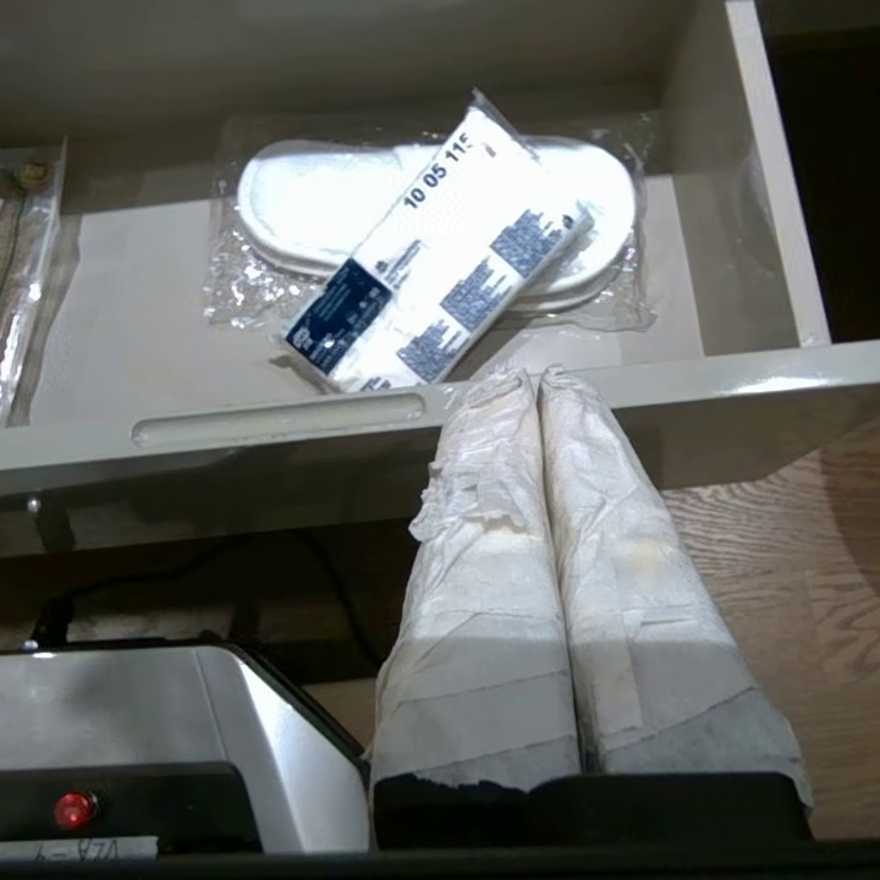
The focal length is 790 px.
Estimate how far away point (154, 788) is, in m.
0.66
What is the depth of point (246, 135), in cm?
53.7
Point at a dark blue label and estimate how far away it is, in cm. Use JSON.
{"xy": [351, 301], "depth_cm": 47.6}
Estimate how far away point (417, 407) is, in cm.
30.5
